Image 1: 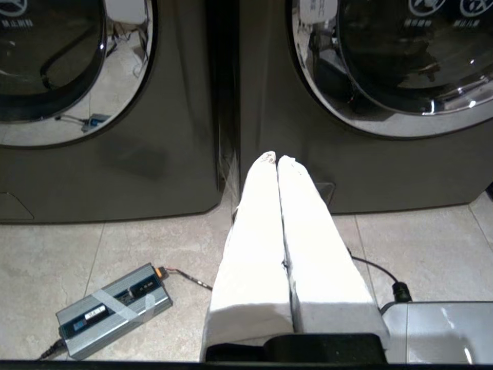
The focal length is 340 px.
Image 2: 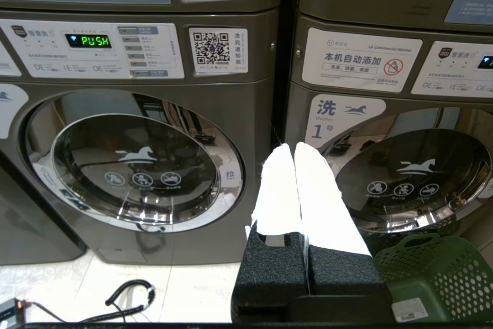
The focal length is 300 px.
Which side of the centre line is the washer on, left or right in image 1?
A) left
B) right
B)
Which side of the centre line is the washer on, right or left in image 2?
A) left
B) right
A)
